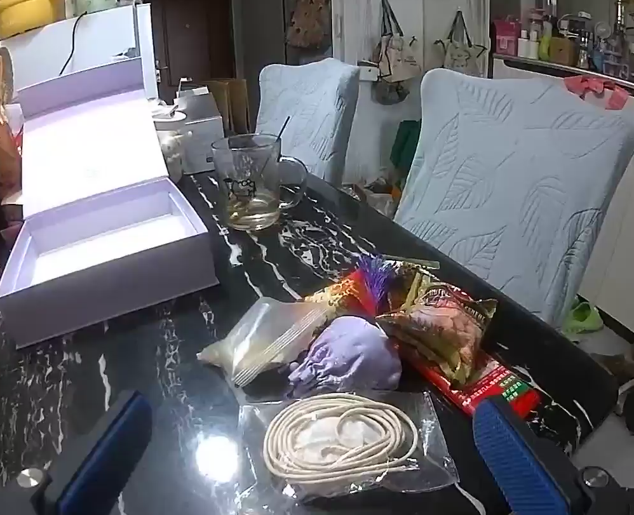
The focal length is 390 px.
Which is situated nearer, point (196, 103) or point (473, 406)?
point (473, 406)

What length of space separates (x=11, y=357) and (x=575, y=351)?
1.692 ft

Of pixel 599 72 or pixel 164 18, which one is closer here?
pixel 599 72

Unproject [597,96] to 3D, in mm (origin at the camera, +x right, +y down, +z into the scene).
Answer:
(1063, -630, 1105)

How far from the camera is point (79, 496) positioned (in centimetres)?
5.8

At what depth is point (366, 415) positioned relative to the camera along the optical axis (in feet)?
0.707

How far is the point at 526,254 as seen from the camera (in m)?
0.554

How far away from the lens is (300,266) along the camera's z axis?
410 millimetres

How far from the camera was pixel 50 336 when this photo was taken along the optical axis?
11.96 inches

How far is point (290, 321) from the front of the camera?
0.895ft

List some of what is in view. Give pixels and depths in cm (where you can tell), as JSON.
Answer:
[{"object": "red packet", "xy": [492, 388]}, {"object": "glass mug", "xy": [257, 182]}, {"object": "purple tassel", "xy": [378, 277], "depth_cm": 32.6}]

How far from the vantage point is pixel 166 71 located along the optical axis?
3.486 metres

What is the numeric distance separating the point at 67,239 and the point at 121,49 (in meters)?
0.857

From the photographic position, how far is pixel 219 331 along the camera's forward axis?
1.045 ft

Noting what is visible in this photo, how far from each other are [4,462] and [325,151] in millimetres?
819

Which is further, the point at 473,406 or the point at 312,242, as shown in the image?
the point at 312,242

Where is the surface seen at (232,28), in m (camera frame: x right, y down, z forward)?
(-0.870, -2.438, 3.559)

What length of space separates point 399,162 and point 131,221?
2.021 m
